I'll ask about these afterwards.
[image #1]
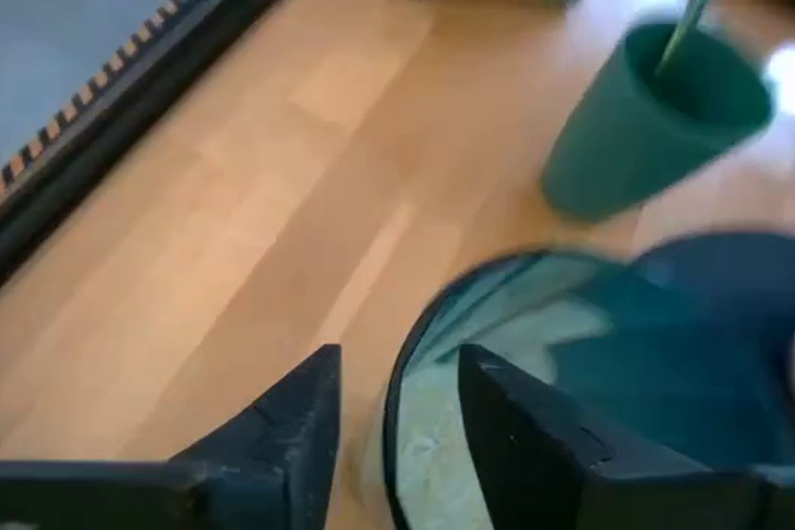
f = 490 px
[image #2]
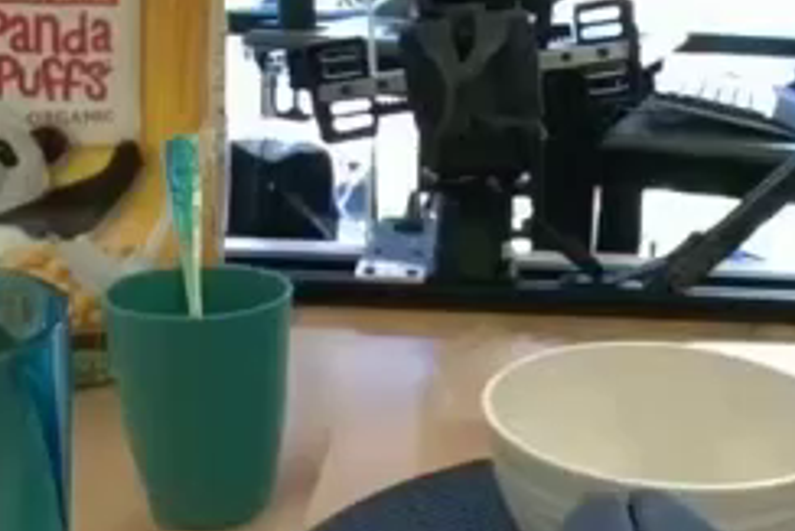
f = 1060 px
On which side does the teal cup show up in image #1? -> Right.
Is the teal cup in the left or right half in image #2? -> Left.
